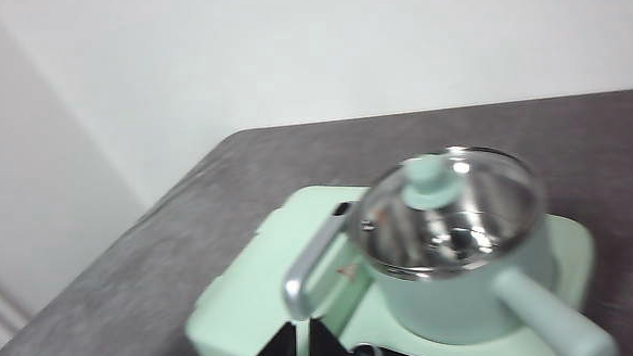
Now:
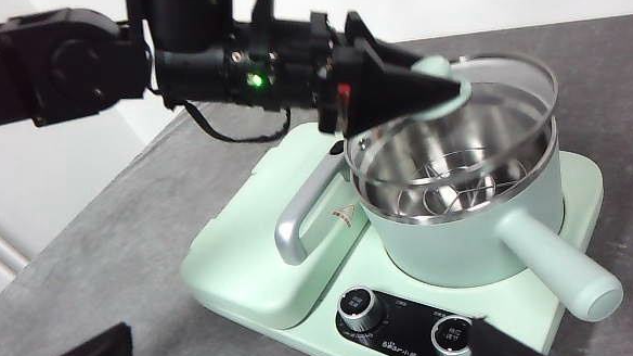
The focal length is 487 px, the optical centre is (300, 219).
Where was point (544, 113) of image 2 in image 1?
[534, 180]
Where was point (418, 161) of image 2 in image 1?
[417, 223]
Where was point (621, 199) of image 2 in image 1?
[610, 260]
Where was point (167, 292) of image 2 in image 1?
[170, 350]
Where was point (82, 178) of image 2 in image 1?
[84, 237]
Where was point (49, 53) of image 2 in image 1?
moved
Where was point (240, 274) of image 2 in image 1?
[246, 330]
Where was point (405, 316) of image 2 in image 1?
out of view
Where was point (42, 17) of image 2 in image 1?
moved
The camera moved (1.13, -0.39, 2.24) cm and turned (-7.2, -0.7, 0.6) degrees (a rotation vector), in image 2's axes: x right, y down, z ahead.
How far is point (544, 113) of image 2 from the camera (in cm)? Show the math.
Same point in image 1: (534, 180)
Lens distortion: small
Without the rotation = (534, 180) rotated by (7.2, 0.7, -0.6) degrees = (545, 114)
Shift in x = 545 - 544 = 1 px, too small to triangulate
Depth by eye ≈ 34.1 cm
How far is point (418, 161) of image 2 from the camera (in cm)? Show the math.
Same point in image 1: (417, 223)
Lens distortion: small
Without the rotation = (417, 223) rotated by (7.2, 0.7, -0.6) degrees = (424, 160)
Shift in x = 424 - 418 = 6 px, too small to triangulate
Depth by eye ≈ 38.8 cm
